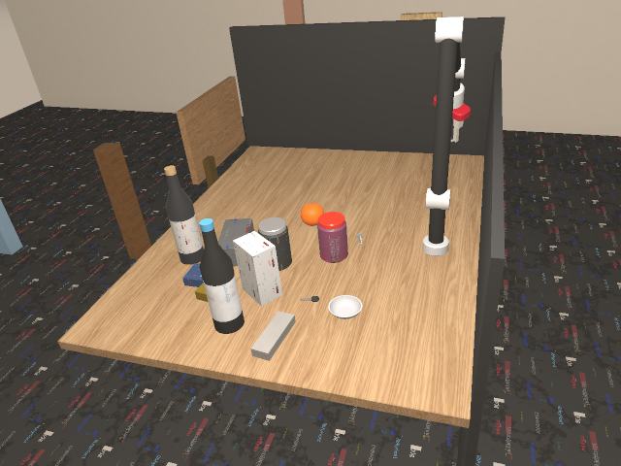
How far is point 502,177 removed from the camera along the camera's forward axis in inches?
38.46

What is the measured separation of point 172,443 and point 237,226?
897 millimetres

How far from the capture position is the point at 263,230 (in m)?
1.378

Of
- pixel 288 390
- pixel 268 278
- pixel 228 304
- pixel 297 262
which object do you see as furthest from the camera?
pixel 297 262

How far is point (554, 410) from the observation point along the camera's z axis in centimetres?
183.1

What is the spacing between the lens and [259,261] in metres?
1.253

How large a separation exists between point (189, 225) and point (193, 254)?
0.322 feet

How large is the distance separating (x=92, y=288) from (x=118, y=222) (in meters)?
0.382

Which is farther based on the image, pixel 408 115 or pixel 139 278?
pixel 408 115

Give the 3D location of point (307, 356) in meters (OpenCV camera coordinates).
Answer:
(-0.008, 0.284, 1.155)

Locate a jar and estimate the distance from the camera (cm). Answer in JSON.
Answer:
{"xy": [278, 238], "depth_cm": 138.2}

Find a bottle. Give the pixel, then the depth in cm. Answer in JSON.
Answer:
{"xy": [219, 282], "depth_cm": 115.9}

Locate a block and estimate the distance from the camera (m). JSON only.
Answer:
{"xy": [273, 336], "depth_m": 1.185}

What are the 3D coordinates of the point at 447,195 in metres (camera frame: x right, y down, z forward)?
(0.366, -0.100, 1.343)

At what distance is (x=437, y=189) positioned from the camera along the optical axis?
1.345 meters

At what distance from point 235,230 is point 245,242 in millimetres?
251

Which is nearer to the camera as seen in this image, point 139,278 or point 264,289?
point 264,289

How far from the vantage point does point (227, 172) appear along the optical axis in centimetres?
204.8

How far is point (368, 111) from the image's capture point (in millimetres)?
2015

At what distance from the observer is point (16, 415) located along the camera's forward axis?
2.029 meters
